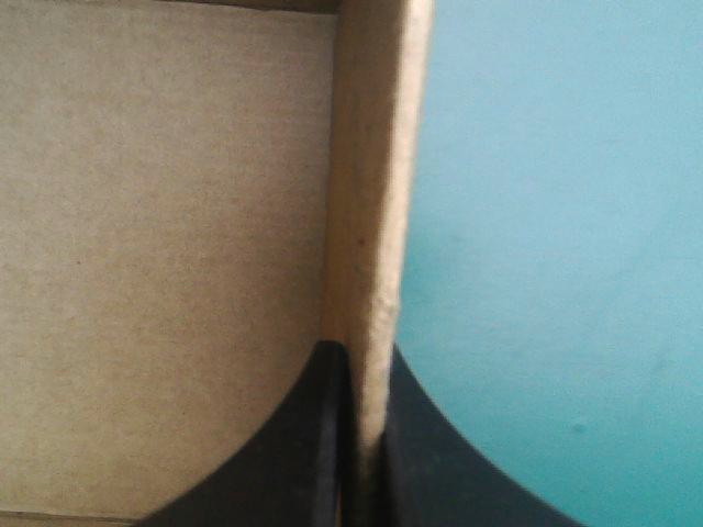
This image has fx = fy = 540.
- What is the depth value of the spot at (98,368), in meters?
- About 0.190m
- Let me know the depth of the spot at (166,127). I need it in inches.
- About 6.8in
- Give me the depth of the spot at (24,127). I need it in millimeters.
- About 173mm
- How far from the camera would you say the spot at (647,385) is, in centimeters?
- About 20.3cm
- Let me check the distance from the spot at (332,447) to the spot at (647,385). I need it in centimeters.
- About 17.0cm
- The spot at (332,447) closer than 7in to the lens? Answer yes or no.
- Yes
